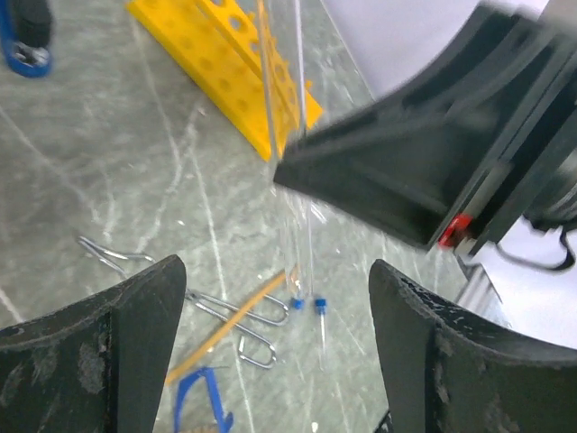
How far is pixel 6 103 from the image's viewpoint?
0.338 m

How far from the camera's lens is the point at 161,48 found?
1.473 ft

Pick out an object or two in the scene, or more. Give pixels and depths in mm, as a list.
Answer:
- yellow holed rack (222, 63): 472 mm

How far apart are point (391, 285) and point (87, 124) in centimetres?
36.0

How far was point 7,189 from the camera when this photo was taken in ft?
1.055

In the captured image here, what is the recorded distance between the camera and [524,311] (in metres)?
0.751

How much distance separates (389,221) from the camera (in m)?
0.184

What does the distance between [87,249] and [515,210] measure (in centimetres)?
33.1

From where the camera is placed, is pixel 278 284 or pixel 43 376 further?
pixel 278 284

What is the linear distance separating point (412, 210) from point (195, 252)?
278 mm

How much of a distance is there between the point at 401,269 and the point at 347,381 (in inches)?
8.03

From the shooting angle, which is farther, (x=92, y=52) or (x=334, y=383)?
(x=334, y=383)

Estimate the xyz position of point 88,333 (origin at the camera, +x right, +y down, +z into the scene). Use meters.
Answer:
(-0.040, 0.024, 0.079)

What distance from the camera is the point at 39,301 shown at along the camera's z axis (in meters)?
0.314

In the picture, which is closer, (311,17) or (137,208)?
(137,208)

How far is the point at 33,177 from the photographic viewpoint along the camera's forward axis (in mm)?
335

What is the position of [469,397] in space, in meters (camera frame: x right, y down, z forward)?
(0.031, 0.031, 0.065)

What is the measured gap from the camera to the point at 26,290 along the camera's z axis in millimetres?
311
